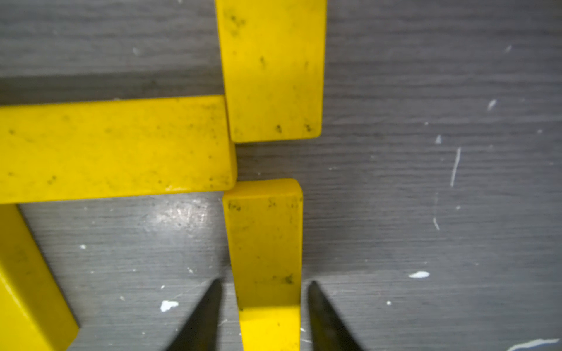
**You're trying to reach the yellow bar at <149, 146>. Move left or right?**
left

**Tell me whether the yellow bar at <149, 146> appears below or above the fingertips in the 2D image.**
above

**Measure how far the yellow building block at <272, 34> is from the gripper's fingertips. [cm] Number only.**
9.6

